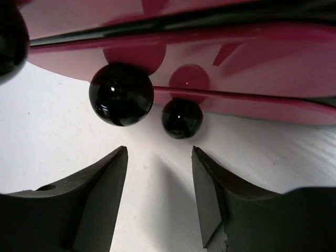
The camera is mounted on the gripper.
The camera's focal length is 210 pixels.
<question>Measured side to side, is the bigger-looking knob at pixel (x=121, y=94) larger than 1.4 cm?</question>
<answer>Yes.</answer>
<question>Tell me how far into the scene the bigger-looking knob at pixel (x=121, y=94) sits, measured from the camera.</question>
<answer>9.0 cm.</answer>
